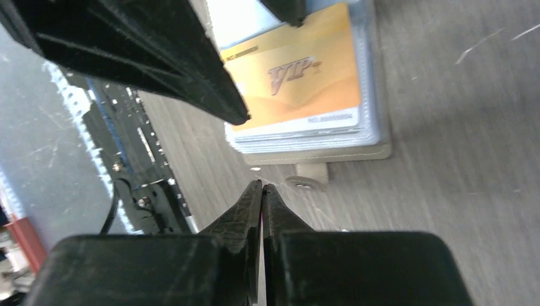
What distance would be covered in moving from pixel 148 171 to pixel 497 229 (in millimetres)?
285

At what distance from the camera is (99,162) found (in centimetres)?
32.5

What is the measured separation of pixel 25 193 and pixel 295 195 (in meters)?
0.535

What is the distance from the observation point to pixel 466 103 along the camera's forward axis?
13.6 cm

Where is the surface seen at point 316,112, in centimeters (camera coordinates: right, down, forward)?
(2.8, -2.5, 15.6)

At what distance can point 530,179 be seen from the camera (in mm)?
132

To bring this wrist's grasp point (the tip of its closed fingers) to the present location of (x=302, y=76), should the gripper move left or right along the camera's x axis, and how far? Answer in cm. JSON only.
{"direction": "right", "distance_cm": 2.4}

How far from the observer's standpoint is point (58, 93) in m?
0.326

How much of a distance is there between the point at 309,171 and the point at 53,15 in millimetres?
154

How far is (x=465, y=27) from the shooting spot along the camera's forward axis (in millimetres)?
127

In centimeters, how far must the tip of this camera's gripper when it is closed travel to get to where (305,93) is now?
6.0

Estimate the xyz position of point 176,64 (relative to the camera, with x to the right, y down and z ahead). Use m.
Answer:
(-0.030, -0.031, 0.092)

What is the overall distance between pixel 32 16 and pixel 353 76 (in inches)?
5.10

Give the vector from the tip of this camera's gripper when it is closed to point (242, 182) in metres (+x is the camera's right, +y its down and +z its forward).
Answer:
(-0.017, 0.003, 0.077)

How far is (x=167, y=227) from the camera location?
0.927ft

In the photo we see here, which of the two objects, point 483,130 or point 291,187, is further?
point 291,187

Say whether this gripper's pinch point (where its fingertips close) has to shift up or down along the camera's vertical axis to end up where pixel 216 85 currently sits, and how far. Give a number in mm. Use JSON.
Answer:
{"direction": "up", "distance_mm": 44}

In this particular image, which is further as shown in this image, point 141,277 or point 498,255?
point 498,255

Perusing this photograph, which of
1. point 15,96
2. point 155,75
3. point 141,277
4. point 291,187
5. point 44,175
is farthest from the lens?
point 44,175

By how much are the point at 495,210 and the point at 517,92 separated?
2.40 inches

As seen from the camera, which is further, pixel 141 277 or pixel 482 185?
pixel 482 185

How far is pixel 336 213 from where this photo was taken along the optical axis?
19.2cm

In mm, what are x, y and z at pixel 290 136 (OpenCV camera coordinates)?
(15, -12, 168)

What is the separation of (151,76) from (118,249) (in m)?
0.095

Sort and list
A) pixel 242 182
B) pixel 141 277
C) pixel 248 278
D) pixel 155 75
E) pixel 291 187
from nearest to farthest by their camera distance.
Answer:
pixel 141 277 → pixel 248 278 → pixel 155 75 → pixel 291 187 → pixel 242 182

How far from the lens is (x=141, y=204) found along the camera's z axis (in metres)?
0.294

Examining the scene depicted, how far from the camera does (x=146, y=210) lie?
29.1 centimetres
